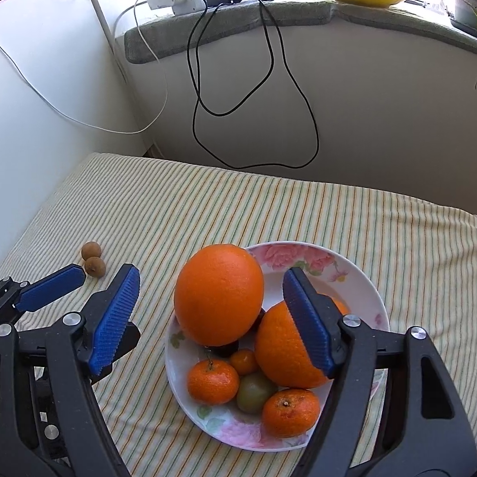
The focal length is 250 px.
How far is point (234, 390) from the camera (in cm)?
13.6
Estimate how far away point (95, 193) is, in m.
0.381
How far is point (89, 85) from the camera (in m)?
0.447
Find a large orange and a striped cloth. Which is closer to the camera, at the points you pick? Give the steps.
Large orange: at (220, 285), depth ≈ 15.2 cm
Striped cloth: at (120, 202), depth ≈ 35.0 cm
Compare the depths: 15.2 < 35.0
Closer: large orange
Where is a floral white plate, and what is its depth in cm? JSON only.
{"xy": [333, 275], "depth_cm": 18.7}
